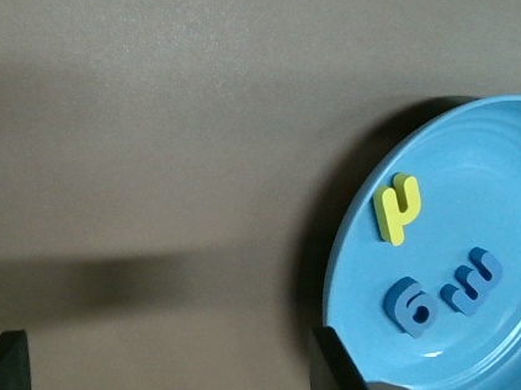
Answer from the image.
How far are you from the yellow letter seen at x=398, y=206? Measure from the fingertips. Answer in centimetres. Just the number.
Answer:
14.7
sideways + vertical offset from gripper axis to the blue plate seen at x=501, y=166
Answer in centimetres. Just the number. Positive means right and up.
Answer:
[+18.3, +4.4]
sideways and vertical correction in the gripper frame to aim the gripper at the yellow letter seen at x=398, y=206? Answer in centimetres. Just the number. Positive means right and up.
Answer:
[+11.5, +2.6]
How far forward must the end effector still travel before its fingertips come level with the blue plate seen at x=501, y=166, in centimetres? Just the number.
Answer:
11.1
